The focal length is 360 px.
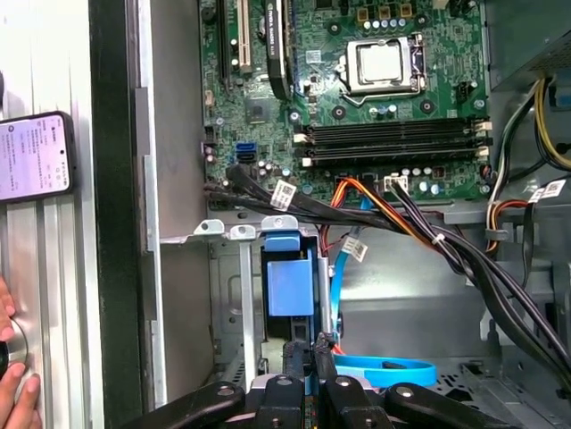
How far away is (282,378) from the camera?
0.385 ft

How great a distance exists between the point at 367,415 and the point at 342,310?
0.24 metres

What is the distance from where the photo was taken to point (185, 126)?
0.27 meters

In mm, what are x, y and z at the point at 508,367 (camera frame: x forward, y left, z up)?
(289, -186, -122)

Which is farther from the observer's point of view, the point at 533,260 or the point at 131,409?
the point at 533,260

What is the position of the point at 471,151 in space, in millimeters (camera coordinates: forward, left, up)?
(273, -146, 53)

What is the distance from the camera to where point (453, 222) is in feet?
1.00

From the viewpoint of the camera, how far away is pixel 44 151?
335 mm

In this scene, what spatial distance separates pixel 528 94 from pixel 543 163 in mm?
59

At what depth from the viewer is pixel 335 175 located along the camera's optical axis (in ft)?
0.99

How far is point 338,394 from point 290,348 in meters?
0.06

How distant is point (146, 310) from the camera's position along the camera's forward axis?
161 mm

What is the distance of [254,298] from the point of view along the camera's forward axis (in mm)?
175

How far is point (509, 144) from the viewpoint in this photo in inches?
11.54

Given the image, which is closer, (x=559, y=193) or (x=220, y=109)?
(x=559, y=193)

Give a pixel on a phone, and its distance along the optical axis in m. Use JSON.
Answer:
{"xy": [36, 155], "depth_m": 0.336}

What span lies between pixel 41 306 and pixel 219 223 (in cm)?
28.8

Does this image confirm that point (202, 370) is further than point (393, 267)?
No
